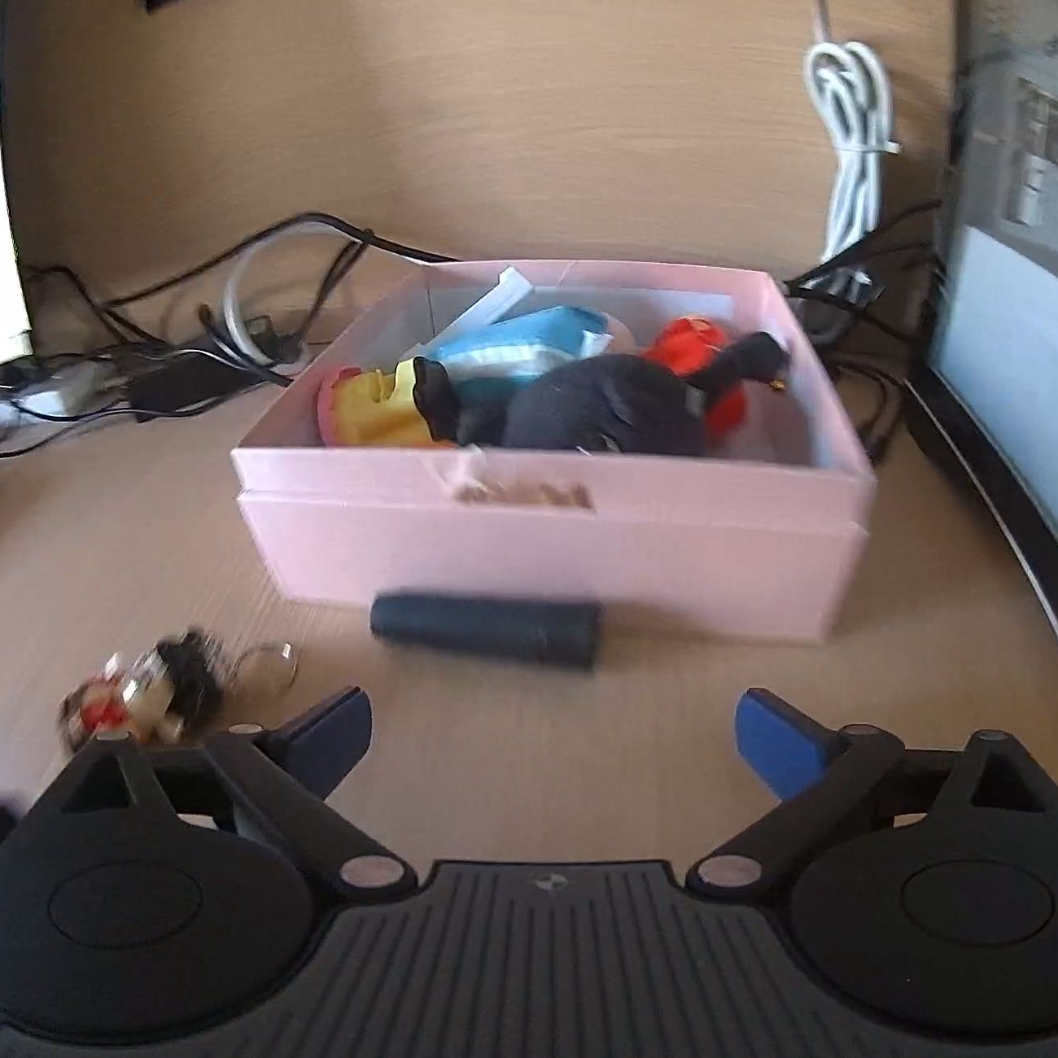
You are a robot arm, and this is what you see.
What's the camera's distance to the dark plush toy at x=613, y=402?
1) 169 millimetres 2) 322 millimetres

1

What's the depth to the black cylinder at x=522, y=630?
1) 85 millimetres 2) 176 millimetres 3) 760 millimetres 4) 366 millimetres

2

How much is the distance from the pink box at x=748, y=541 to the black cylinder at x=522, y=630?
1) 49 millimetres 2) 69 millimetres 3) 98 millimetres

2

Could you tell me the width of the black cylinder at x=522, y=630?

18 millimetres

